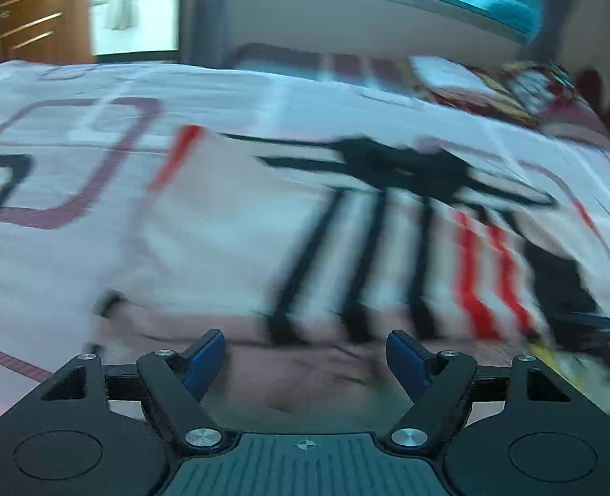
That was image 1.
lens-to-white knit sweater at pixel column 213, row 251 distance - 21.3 centimeters.
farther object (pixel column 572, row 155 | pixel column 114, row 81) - Pixel column 572, row 155.
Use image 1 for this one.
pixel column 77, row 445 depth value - 4.9 centimeters.
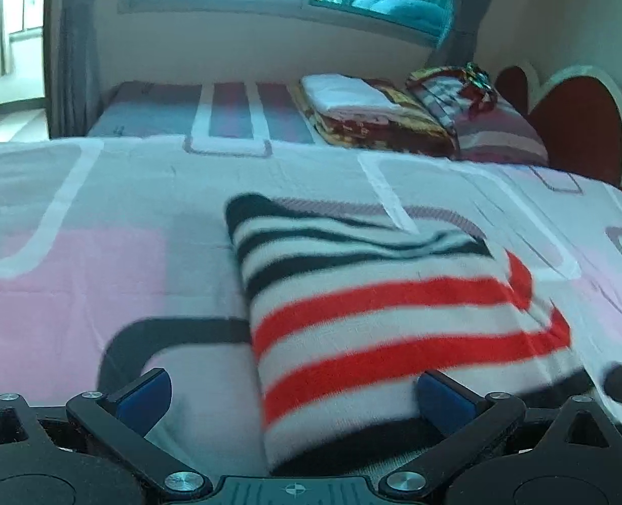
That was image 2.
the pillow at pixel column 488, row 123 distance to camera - 130.1 centimeters.
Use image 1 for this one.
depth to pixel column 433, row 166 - 34.8 centimeters.
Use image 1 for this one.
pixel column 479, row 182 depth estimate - 34.4 centimeters.
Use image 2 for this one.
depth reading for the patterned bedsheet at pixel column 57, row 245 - 24.8 centimeters.
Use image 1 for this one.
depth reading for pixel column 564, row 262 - 25.3 centimeters.
